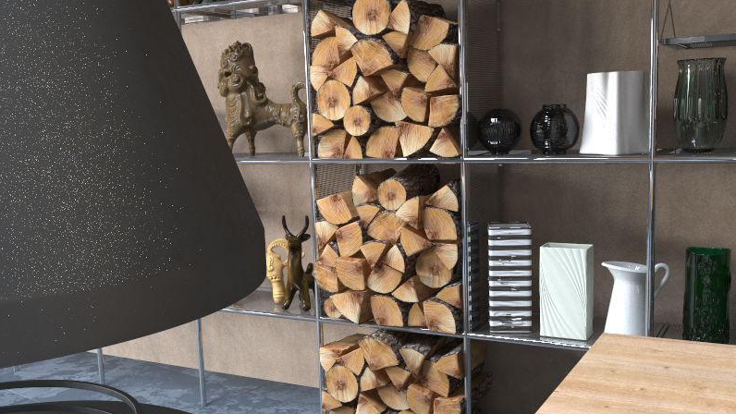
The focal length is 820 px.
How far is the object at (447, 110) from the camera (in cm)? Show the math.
Endpoints: (429, 110), (461, 110)
Physical span ≈ 10.9 cm
Span in the image = 461 - 429 = 32 px
Distance from the camera = focal length · physical span / span in the image = 820 · 10.9 / 32 = 279.3 cm
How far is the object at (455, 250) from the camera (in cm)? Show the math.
Endpoints: (434, 250), (478, 224)
Physical span ≈ 17.6 cm
Span in the image = √((478 - 434)² + (250 - 224)²) = 51 px
Distance from the camera = focal length · physical span / span in the image = 820 · 17.6 / 51 = 283.0 cm
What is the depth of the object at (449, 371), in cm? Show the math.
Endpoints: (425, 387), (482, 341)
Physical span ≈ 25.8 cm
Span in the image = √((482 - 425)² + (387 - 341)²) = 73 px
Distance from the camera = focal length · physical span / span in the image = 820 · 25.8 / 73 = 289.8 cm
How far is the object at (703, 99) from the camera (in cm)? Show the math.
Endpoints: (700, 58), (700, 152)
Physical span ≈ 26.9 cm
Span in the image = 152 - 58 = 94 px
Distance from the camera = focal length · physical span / span in the image = 820 · 26.9 / 94 = 234.7 cm
